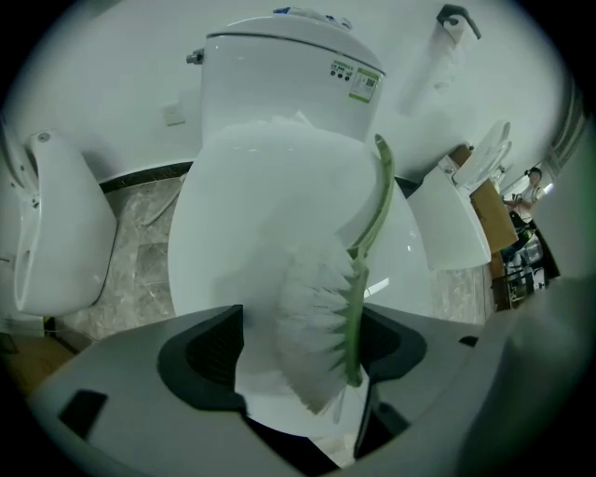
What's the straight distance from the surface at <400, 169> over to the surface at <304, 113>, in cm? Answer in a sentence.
The surface at <400, 169> and the surface at <304, 113> sit about 102.2 cm from each other.
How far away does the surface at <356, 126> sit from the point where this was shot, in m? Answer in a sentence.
From where the picture was taken, the surface at <356, 126> is about 0.284 m away.
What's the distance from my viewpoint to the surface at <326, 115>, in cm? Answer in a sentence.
From where the picture was taken, the surface at <326, 115> is about 26.3 cm away.
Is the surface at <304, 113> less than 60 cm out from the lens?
Yes.
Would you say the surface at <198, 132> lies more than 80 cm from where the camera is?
No.
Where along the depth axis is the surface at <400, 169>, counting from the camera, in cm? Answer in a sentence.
The distance between the lens and the surface at <400, 169> is 87.8 cm.
